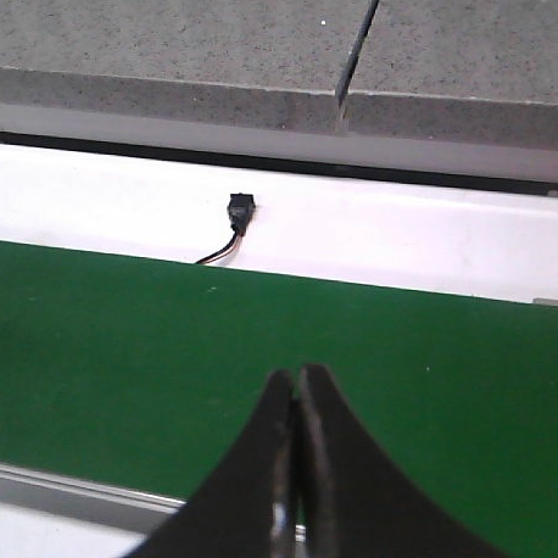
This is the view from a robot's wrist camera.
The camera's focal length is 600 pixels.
The straight-line distance between the gripper tips and the green conveyor belt is 25.5 centimeters.
